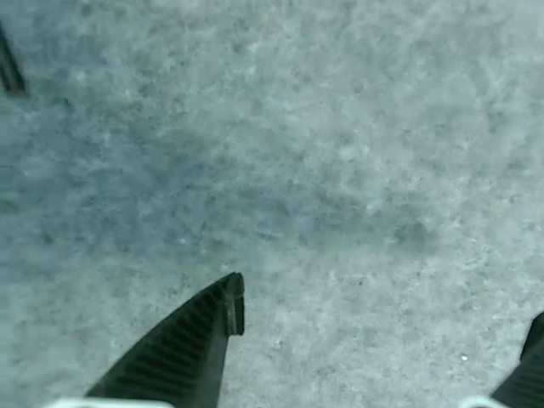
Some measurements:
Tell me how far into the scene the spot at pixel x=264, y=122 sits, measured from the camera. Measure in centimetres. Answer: Somewhere near 12.9 centimetres.
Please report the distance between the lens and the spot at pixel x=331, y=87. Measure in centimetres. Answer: About 12.9 centimetres from the camera.
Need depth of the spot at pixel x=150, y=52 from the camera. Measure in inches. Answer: Around 4.9 inches.
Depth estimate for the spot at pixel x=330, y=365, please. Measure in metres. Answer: 0.143 metres or so.
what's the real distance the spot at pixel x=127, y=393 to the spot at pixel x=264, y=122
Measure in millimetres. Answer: They're about 87 millimetres apart.
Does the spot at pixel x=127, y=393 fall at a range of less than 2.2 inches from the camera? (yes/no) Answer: No
